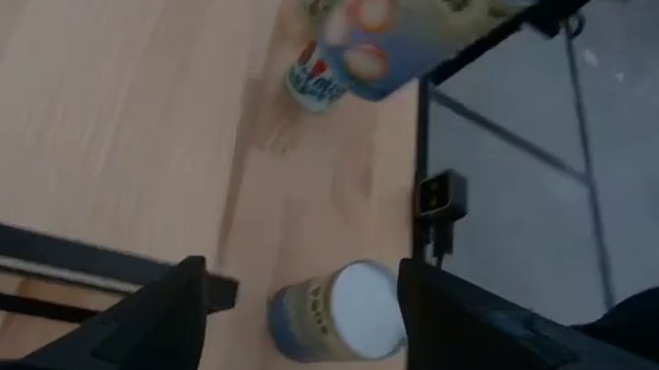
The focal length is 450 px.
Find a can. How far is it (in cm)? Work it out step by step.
Pixel: (335, 312)
Edges: (327, 275), (342, 359)
Span in the image = √((342 - 327)² + (359 - 275)²) = 85 px
Actual span ≈ 5.8 cm
Distance from the camera = focal length × actual span / span in the image = 450 × 5.8 / 85 = 30.7 cm
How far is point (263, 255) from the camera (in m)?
0.39
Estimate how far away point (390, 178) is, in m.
0.49
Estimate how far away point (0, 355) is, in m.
0.29
